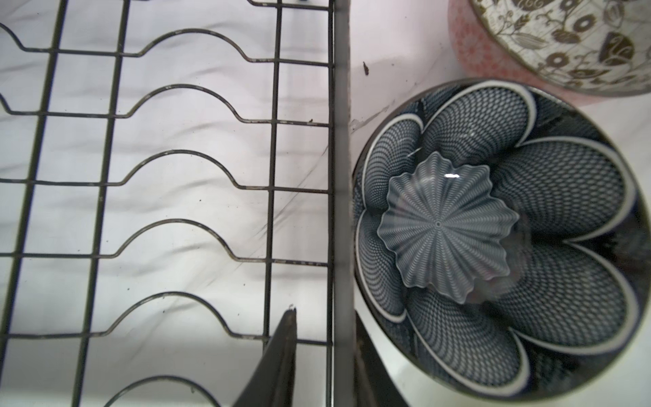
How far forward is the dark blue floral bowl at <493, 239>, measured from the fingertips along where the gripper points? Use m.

0.039 m

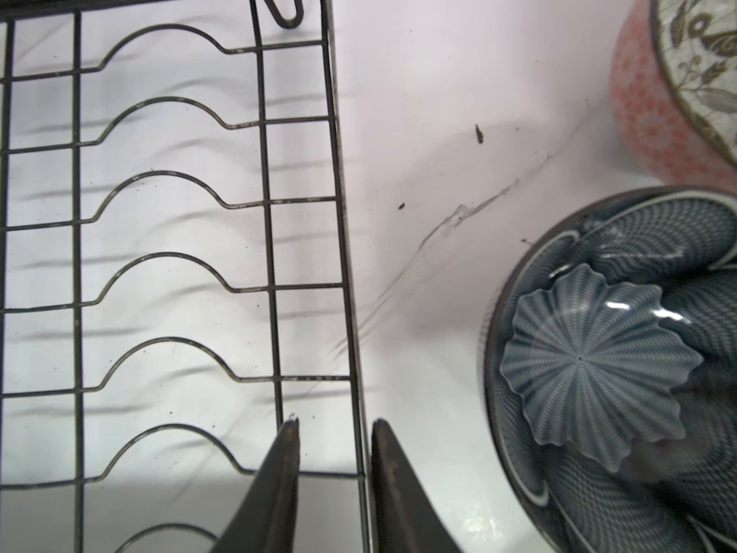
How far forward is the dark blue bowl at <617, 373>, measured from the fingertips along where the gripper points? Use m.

0.035 m

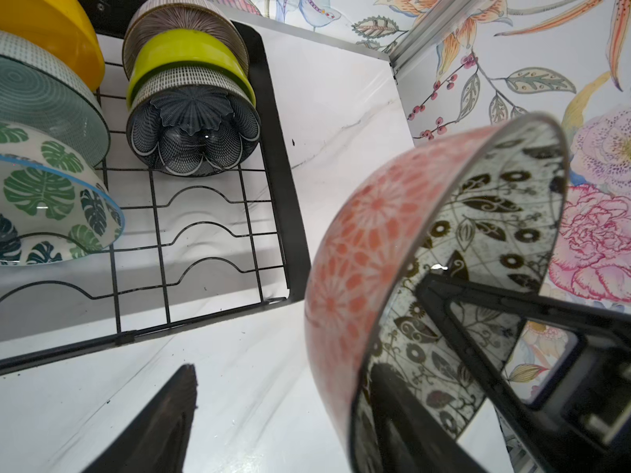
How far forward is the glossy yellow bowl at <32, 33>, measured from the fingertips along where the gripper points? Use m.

0.161 m

